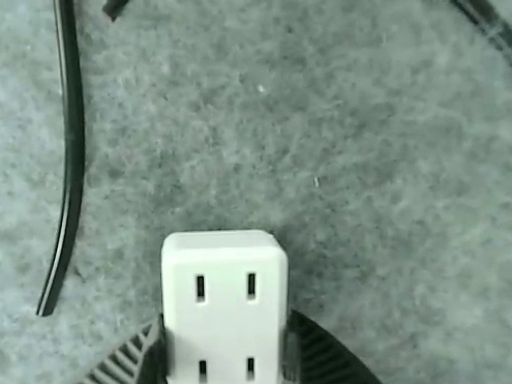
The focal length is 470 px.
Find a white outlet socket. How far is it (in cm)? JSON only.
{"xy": [226, 300], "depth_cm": 10.4}
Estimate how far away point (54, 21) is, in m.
0.104
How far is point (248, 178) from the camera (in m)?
0.114
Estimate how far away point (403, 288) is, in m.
0.124
